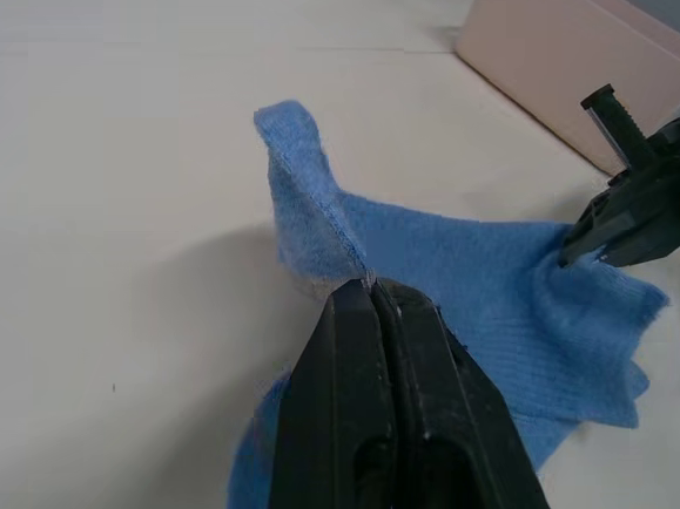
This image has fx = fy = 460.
Find the distance between the spot at pixel (486, 69) and the camera.

42.2 centimeters

From the camera's point of view, is the spot at pixel (578, 317) more than 14 centimeters away? Answer yes or no.

yes

Is the camera more than 10 centimeters away from the spot at pixel (538, 266)? Answer yes or no.

yes

How far off is the spot at pixel (600, 232) from whoever took this picture?

19.8 centimeters

